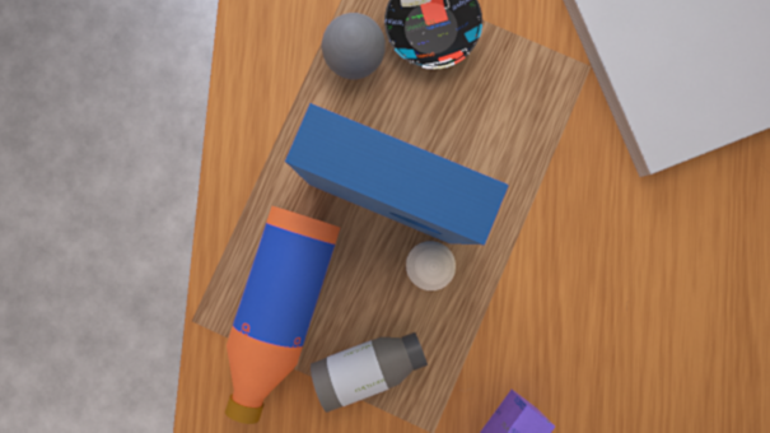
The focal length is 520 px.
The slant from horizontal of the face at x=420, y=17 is 0 degrees.
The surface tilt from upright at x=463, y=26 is 49 degrees.
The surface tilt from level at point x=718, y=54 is 0 degrees.
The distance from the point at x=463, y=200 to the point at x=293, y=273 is 15.5 centimeters.
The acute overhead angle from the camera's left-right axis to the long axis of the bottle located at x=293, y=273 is 73 degrees.
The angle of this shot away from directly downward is 3 degrees.
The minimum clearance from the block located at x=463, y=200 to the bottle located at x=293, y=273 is 2.5 centimeters.
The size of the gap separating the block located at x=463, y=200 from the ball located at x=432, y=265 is 0.4 centimeters.
